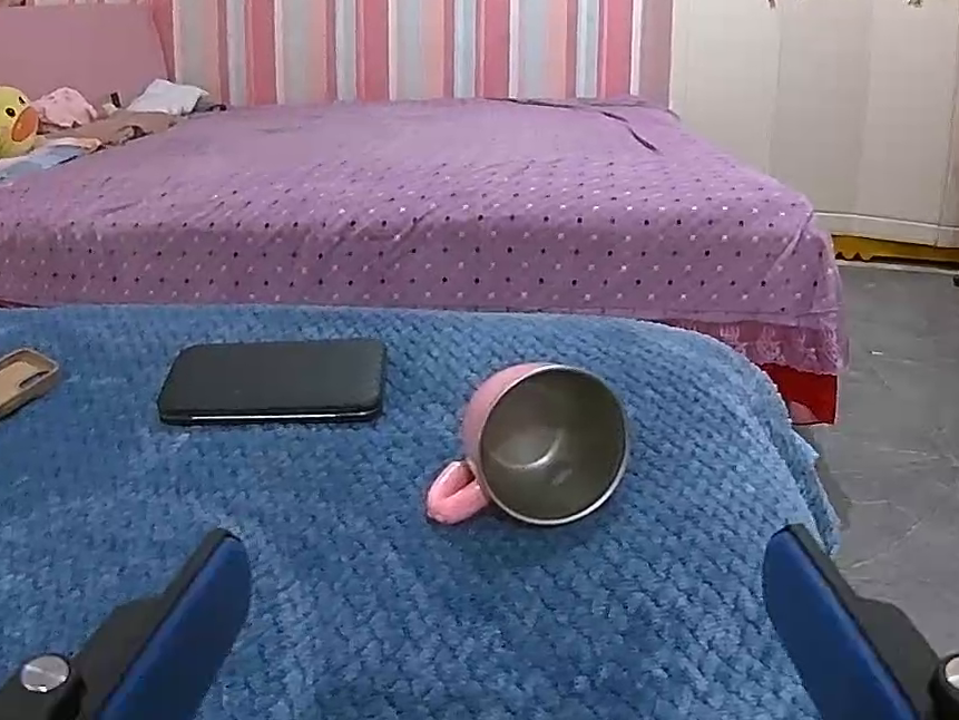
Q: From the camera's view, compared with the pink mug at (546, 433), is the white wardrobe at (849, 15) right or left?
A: Right
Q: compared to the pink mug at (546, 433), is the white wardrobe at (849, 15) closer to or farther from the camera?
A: Farther
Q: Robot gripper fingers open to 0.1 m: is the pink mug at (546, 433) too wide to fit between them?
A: No
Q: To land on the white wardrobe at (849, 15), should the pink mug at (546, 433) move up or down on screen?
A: Up
